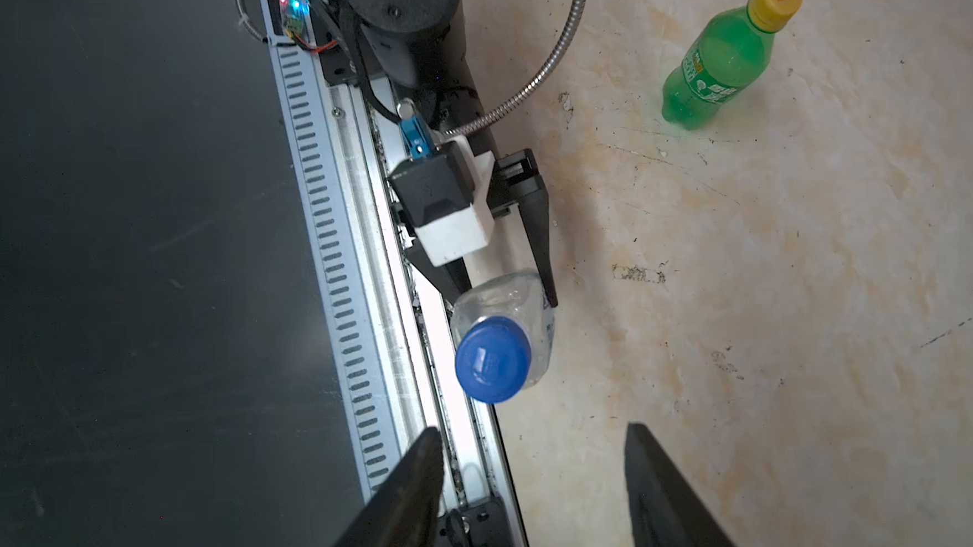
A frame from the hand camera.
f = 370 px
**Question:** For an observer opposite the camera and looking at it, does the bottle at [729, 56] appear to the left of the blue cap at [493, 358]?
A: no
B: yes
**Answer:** B

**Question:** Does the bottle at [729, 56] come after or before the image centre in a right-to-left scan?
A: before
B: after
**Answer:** A

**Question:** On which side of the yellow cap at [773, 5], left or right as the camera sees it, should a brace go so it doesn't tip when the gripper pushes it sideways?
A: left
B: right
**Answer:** B

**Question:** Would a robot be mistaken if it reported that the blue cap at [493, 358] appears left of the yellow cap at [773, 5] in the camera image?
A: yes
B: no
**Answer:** B

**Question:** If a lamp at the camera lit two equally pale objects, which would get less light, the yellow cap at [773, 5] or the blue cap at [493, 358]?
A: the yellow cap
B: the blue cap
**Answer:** A

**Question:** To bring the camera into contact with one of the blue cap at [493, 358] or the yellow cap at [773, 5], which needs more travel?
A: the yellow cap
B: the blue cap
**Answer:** A

